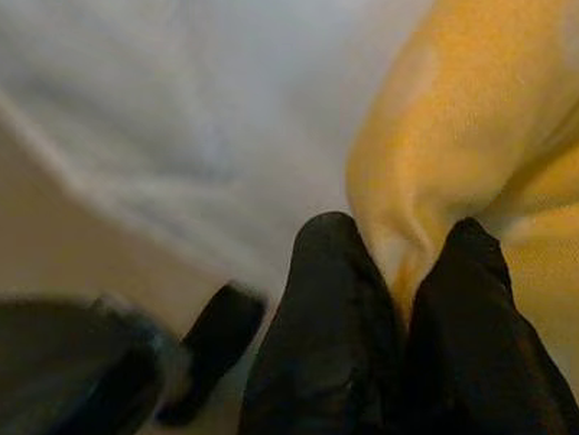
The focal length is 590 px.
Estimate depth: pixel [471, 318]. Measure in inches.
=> Somewhere near 2.5in.
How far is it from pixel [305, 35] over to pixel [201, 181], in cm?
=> approx 7.0cm
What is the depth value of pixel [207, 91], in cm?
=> The depth is 14.5cm.
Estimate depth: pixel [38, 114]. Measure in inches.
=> 8.6in from the camera.
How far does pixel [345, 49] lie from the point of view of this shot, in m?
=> Somewhere near 0.111m.
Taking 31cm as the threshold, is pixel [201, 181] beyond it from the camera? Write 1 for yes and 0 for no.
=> 0
